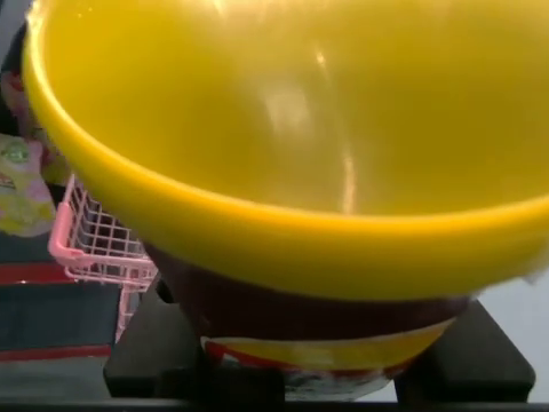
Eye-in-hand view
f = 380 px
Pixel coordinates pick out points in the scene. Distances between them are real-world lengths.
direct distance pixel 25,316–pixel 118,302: 9.0 in
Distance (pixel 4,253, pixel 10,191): 5.2 in
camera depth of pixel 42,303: 39.0 in
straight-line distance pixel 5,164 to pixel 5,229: 6.1 in
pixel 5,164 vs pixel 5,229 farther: pixel 5,229
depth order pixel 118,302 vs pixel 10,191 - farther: pixel 118,302
